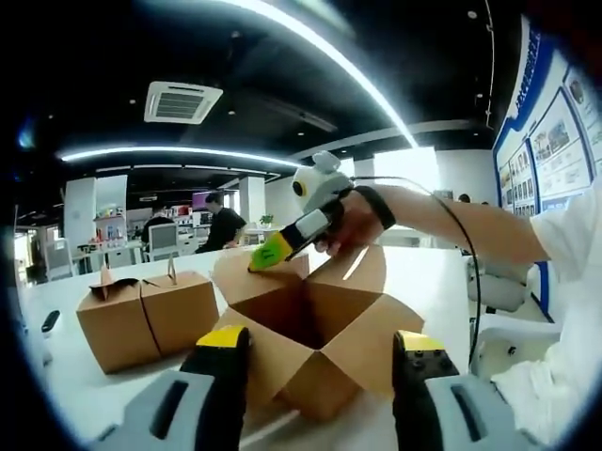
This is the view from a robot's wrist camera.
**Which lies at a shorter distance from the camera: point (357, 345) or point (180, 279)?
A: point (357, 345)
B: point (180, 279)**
A

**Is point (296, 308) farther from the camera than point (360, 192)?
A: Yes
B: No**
B

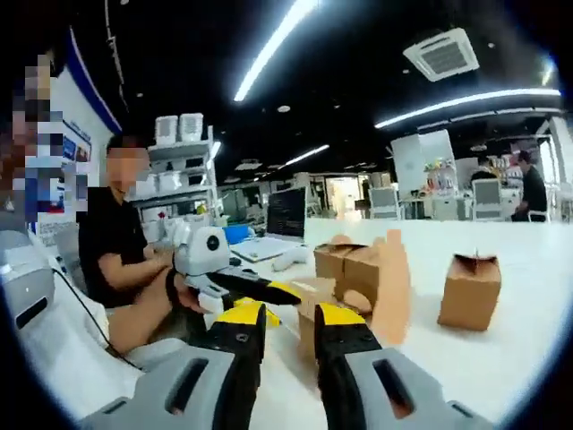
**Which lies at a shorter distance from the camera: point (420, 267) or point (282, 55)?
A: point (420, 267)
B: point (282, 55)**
A

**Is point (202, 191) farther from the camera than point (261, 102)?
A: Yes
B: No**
B

